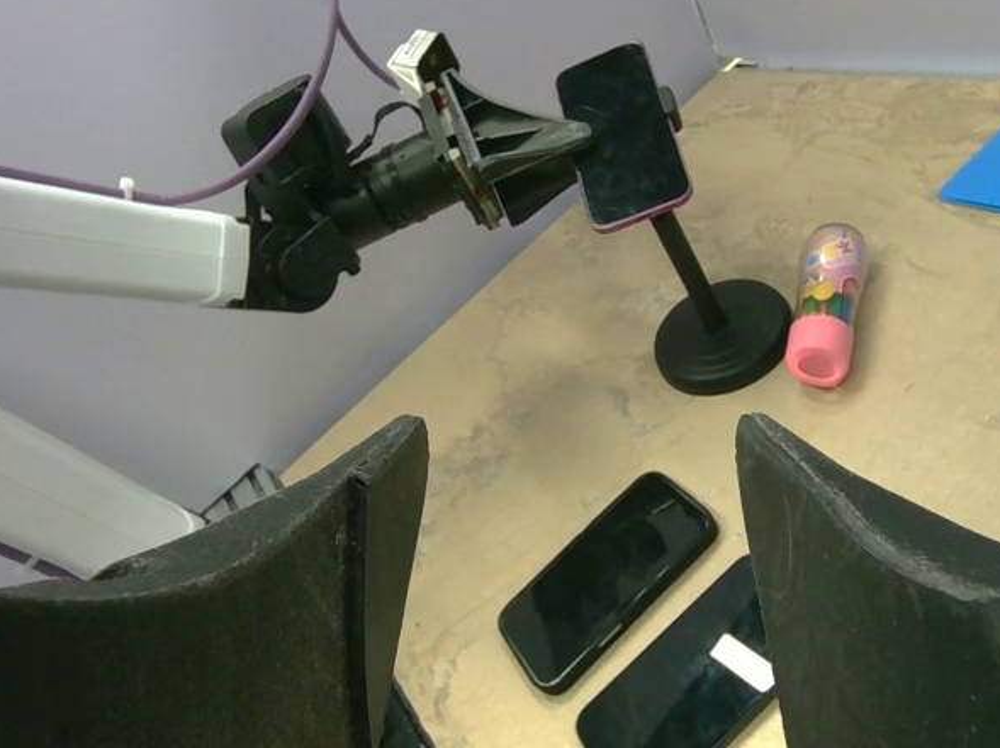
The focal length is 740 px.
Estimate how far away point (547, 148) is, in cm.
49.0
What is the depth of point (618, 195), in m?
0.481
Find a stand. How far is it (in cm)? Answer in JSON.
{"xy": [722, 331], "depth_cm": 56.8}
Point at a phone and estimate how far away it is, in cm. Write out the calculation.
Position in the image: (647, 536)
Edges: (520, 664), (687, 495)
Size in the image = √((687 − 520)² + (664 − 495)²) = 238 px
True size ≈ 14.9 cm
Depth = focal length × true size / size in the image = 740 × 14.9 / 238 = 46.3 cm
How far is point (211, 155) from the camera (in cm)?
65.1
